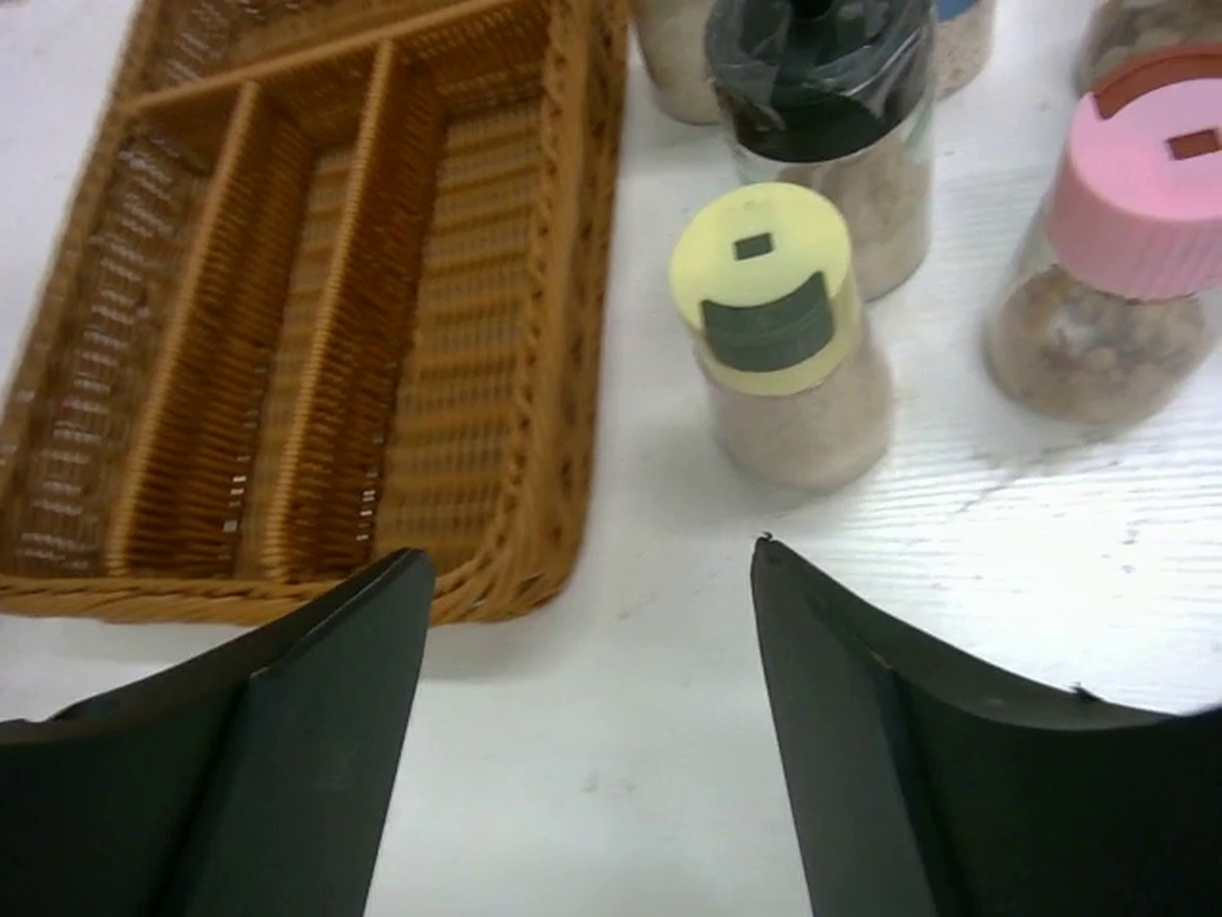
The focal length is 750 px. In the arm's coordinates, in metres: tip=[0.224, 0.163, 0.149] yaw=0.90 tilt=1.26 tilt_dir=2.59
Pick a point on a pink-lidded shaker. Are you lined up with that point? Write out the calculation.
Pink-lidded shaker: at (1138, 211)
Spot straight below the gripper: (740, 646)
Gap right in the image ~ 0.118 m
Gap up in the image ~ 0.072 m
Image right, in the arm's axes = (cos(yaw), sin(yaw)) = (cos(0.90), sin(0.90)) = (0.622, 0.783)
Image up, in the arm's axes = (-sin(yaw), cos(yaw)) = (-0.783, 0.622)
Move = gap right * image right + gap up * image up = 0.118 * (0.622, 0.783) + 0.072 * (-0.783, 0.622) = (0.017, 0.137) m
Target = tip + move = (0.224, 0.163) + (0.017, 0.137) = (0.241, 0.300) m
Distance to move = sqrt(0.017**2 + 0.137**2) = 0.138 m
Lined up (within 0.02 m)? 0.138 >= 0.02, so no
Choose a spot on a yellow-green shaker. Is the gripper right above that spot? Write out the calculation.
Yellow-green shaker: at (774, 327)
Spot straight below the gripper: (740, 646)
Gap right in the image ~ 0.037 m
Gap up in the image ~ 0.061 m
Image right, in the arm's axes = (cos(yaw), sin(yaw)) = (cos(0.90), sin(0.90)) = (0.622, 0.783)
Image up, in the arm's axes = (-sin(yaw), cos(yaw)) = (-0.783, 0.622)
Move = gap right * image right + gap up * image up = 0.037 * (0.622, 0.783) + 0.061 * (-0.783, 0.622) = (-0.025, 0.067) m
Target = tip + move = (0.224, 0.163) + (-0.025, 0.067) = (0.199, 0.230) m
Distance to move = sqrt((-0.025)**2 + 0.067**2) = 0.072 m
Lined up (within 0.02 m)? 0.072 >= 0.02, so no
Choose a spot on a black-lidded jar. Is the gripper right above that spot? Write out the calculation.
Black-lidded jar: at (821, 96)
Spot straight below the gripper: (740, 646)
Gap right in the image ~ 0.056 m
Gap up in the image ~ 0.124 m
Image right, in the arm's axes = (cos(yaw), sin(yaw)) = (cos(0.90), sin(0.90)) = (0.622, 0.783)
Image up, in the arm's axes = (-sin(yaw), cos(yaw)) = (-0.783, 0.622)
Move = gap right * image right + gap up * image up = 0.056 * (0.622, 0.783) + 0.124 * (-0.783, 0.622) = (-0.062, 0.121) m
Target = tip + move = (0.224, 0.163) + (-0.062, 0.121) = (0.162, 0.284) m
Distance to move = sqrt((-0.062)**2 + 0.121**2) = 0.136 m
Lined up (within 0.02 m)? 0.136 >= 0.02, so no
